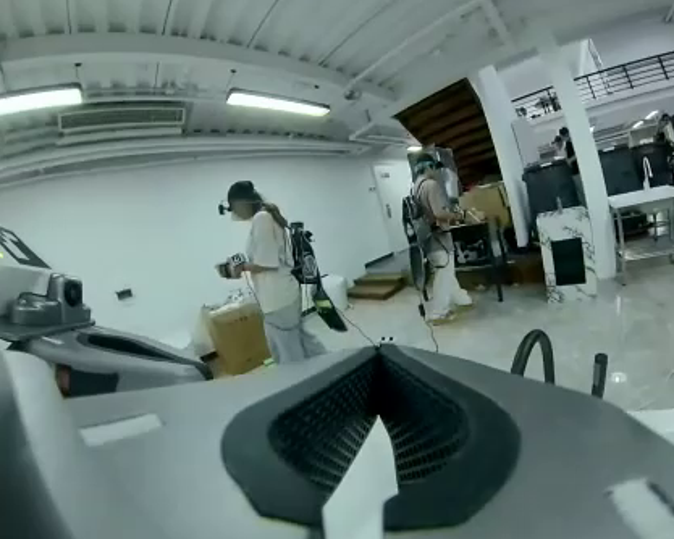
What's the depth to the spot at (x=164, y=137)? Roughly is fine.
224 centimetres

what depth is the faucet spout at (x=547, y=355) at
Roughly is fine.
41 centimetres

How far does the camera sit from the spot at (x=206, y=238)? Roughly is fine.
300 centimetres

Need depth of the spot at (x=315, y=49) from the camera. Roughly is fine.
176 centimetres

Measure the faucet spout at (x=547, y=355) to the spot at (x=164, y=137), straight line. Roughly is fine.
338 centimetres

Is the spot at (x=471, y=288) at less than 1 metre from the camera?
no

